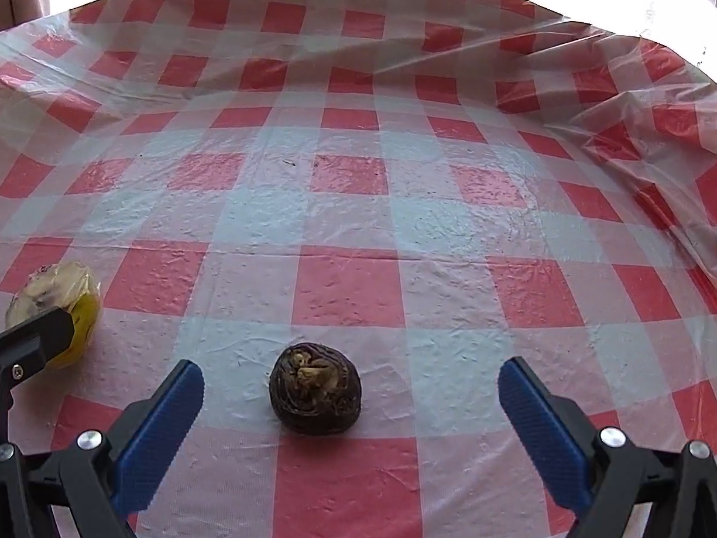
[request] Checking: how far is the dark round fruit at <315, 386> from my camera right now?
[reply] approx. 131mm
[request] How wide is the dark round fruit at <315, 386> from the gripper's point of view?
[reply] approx. 36mm
